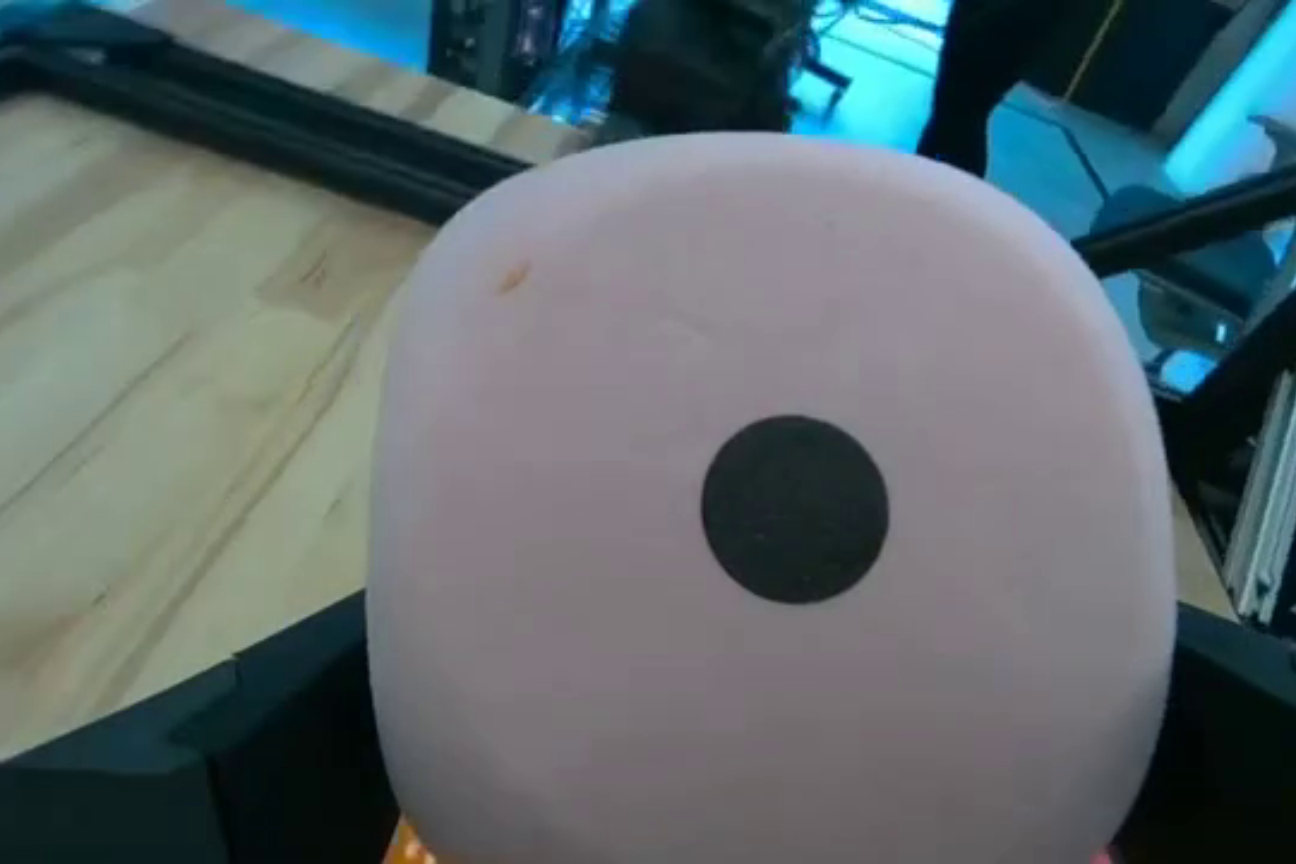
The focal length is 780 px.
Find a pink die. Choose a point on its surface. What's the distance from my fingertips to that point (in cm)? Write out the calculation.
Where the fingertips would meet: at (744, 575), depth ≈ 11.0 cm
Pink die: at (771, 579), depth ≈ 6.4 cm
Ahead = object depth − fingertip depth = 6.4 − 11.0 = -4.6 cm
Right of the fingertips ≈ -0.2 cm
Down from the fingertips ≈ -0.7 cm
Straight-line distance = √(ahead² + right² + down²) = √((-4.6)² + (-0.2)² + (-0.7)²) = 4.7 cm
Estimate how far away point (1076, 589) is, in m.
0.07
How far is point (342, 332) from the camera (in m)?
0.37
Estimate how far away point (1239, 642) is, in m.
0.08
